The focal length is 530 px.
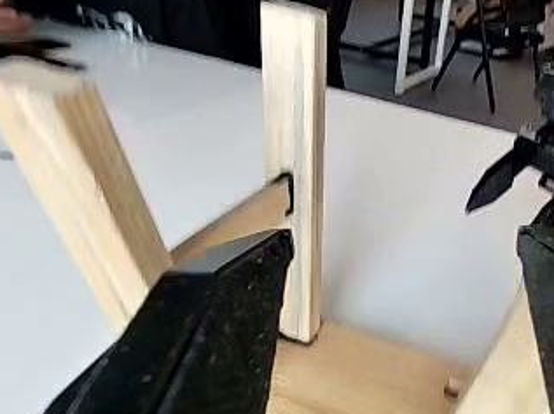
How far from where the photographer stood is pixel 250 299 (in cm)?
8.4

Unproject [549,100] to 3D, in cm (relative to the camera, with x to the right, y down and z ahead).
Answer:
(19.3, -7.7, 34.9)

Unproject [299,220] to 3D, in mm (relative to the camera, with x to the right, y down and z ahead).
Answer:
(15, 9, 344)

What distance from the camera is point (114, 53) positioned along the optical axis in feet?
3.43

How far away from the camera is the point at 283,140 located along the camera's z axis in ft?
1.09

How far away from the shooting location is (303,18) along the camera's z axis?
29.1cm

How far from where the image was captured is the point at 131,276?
0.23 metres

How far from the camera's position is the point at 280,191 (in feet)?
1.06

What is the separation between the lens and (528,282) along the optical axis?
0.297 feet

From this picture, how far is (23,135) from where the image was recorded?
0.21 m

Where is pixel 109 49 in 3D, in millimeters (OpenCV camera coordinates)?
(-296, -287, 1054)

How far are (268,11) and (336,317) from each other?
23.8cm

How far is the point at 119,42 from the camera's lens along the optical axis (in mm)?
1099

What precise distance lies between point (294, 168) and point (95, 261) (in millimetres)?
139
